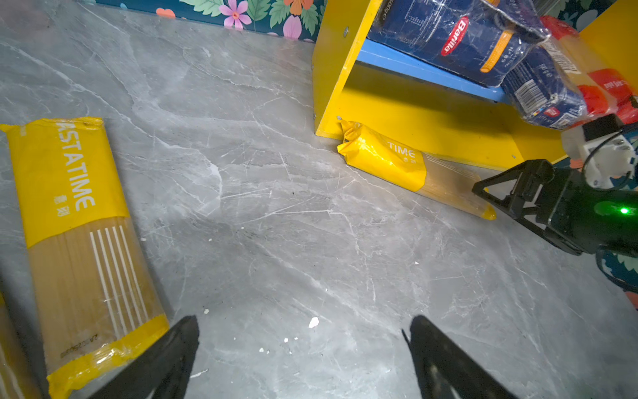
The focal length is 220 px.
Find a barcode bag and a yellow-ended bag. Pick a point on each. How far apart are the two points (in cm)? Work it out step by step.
Barcode bag: at (100, 313), depth ≈ 19.1 cm
Yellow-ended bag: at (375, 154), depth ≈ 34.7 cm
Offset across the image ≈ 32.5 cm
Depth offset = 34.7 - 19.1 = 15.6 cm
Straight-line distance = √(offset across the image² + depth offset²) = √(32.5² + 15.6²) = 36.1 cm
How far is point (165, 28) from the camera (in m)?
0.399
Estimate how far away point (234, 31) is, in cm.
44.6
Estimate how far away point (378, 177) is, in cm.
38.3
